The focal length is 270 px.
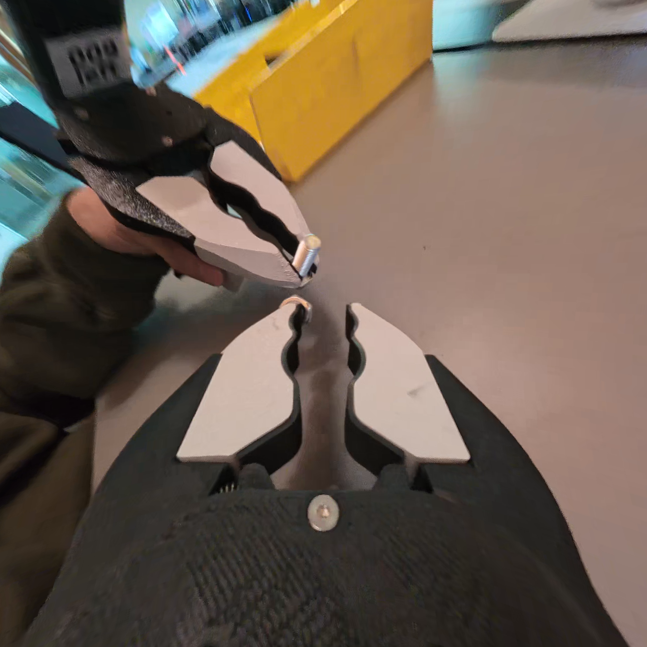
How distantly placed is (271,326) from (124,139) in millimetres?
132

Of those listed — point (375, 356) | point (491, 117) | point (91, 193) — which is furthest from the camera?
point (491, 117)

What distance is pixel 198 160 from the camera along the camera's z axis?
0.536ft

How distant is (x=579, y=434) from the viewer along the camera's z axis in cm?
11.7

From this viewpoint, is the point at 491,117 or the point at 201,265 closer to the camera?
the point at 201,265

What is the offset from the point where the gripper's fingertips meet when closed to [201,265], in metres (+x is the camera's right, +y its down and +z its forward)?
(-0.074, -0.028, 0.020)

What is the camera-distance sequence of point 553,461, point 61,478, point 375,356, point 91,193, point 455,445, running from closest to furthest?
1. point 455,445
2. point 375,356
3. point 553,461
4. point 91,193
5. point 61,478

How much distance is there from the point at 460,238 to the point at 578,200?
0.069 metres

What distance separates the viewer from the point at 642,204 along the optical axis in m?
0.155

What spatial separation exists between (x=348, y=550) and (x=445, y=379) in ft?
0.183

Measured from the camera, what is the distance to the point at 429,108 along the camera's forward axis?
305 mm

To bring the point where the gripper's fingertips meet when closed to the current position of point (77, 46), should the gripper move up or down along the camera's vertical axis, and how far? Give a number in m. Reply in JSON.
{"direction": "up", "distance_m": 0.121}

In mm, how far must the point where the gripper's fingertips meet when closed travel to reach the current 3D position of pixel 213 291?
195

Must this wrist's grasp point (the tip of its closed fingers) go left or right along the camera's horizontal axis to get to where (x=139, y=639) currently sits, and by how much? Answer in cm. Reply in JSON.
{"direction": "left", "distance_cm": 2.5}

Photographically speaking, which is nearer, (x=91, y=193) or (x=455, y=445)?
(x=455, y=445)

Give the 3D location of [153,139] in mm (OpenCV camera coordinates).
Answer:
(-91, -99, 146)

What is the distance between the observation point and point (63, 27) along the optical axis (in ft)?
0.386

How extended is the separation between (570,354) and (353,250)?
0.161 meters

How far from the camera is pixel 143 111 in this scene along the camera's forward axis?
152 millimetres

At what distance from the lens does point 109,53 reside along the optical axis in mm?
138

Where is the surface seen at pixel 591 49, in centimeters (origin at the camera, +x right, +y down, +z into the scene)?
(23.9, -24.5, 24.3)

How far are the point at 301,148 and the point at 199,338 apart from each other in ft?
0.816

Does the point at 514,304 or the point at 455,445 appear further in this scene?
the point at 514,304

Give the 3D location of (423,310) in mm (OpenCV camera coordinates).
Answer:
(66, -8, 178)

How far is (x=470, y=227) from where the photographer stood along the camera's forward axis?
19.7 cm

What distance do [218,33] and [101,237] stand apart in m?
5.889

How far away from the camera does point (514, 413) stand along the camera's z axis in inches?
5.11
